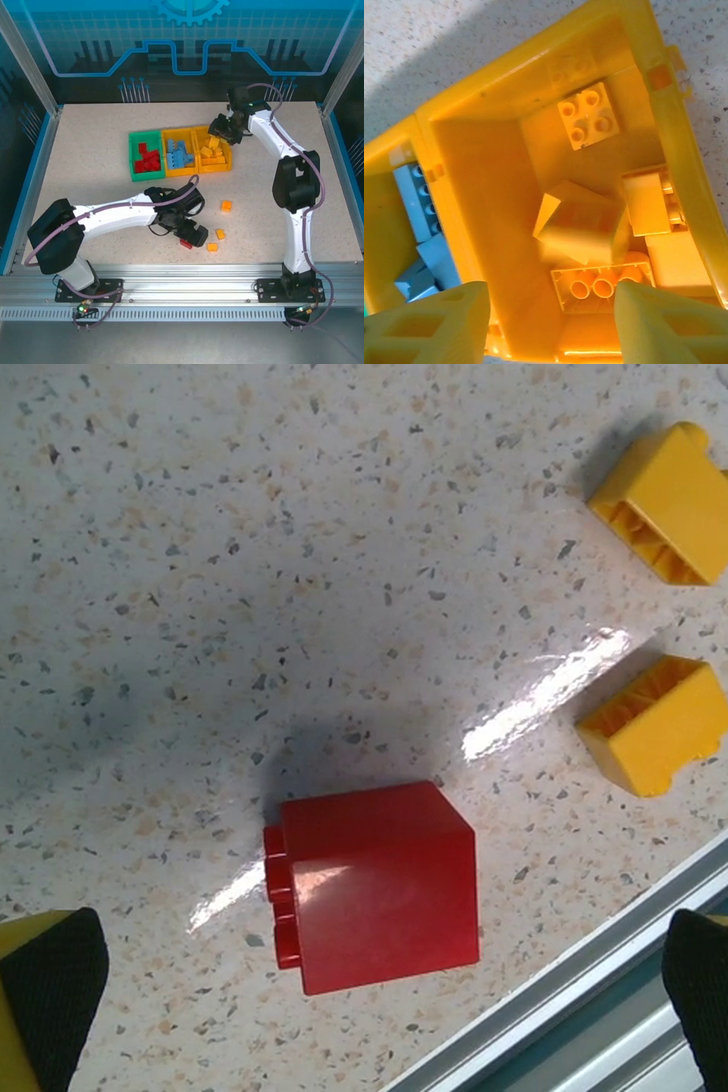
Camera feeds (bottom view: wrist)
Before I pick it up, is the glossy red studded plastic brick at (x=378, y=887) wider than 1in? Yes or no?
Yes.
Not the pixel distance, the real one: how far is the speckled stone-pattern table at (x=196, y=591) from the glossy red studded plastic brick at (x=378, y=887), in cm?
~7.4cm
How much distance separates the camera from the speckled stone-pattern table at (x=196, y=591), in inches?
Looks like 5.0in.
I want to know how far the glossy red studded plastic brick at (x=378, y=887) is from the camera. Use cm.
12.0cm from the camera.
